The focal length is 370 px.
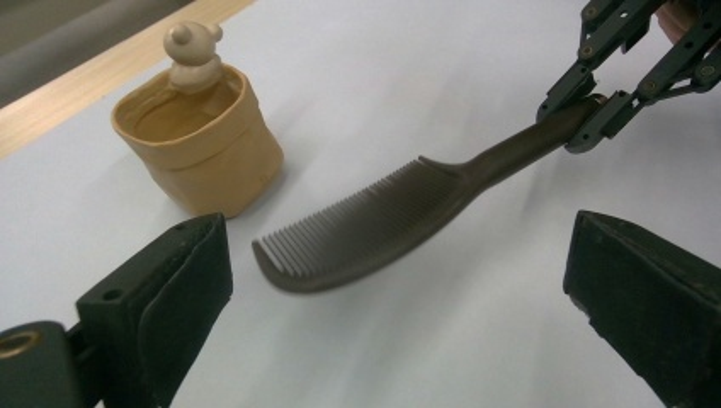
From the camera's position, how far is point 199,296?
76 mm

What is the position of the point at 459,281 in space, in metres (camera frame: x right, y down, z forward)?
(0.060, 0.047, 0.225)

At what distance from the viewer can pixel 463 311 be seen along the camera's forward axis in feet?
0.703

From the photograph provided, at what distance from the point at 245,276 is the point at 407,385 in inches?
4.46

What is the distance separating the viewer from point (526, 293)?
0.220 meters

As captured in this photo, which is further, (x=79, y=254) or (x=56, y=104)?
(x=56, y=104)

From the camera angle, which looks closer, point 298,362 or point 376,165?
point 298,362

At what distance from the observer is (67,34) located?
1.371 meters

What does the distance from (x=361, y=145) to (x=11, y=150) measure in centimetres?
30.4

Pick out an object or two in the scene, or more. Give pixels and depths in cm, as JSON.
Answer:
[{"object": "tan cup", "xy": [199, 145], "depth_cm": 19.6}]

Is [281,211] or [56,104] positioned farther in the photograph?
[56,104]

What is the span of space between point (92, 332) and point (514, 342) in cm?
20.2

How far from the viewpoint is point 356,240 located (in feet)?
0.600

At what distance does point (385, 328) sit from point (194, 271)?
0.153 metres

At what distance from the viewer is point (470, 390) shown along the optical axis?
0.190 m

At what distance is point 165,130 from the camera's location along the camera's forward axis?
0.237 m

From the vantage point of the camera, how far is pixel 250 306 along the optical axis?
8.51 inches

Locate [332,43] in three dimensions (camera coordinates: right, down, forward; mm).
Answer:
(-29, -165, 377)
